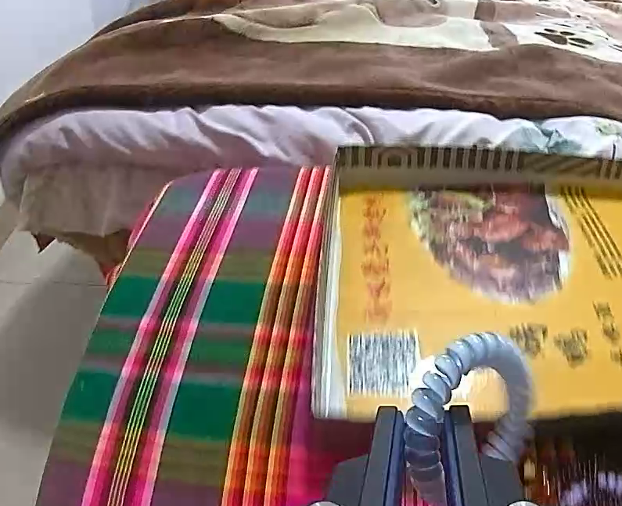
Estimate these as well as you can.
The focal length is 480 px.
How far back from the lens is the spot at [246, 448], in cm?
22.2 cm from the camera.
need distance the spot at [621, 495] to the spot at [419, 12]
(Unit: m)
Estimated: 0.988 m.
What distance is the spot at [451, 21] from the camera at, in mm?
The camera is 905 mm from the spot at [451, 21].
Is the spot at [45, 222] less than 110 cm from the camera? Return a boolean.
True
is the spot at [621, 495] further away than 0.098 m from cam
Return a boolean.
True
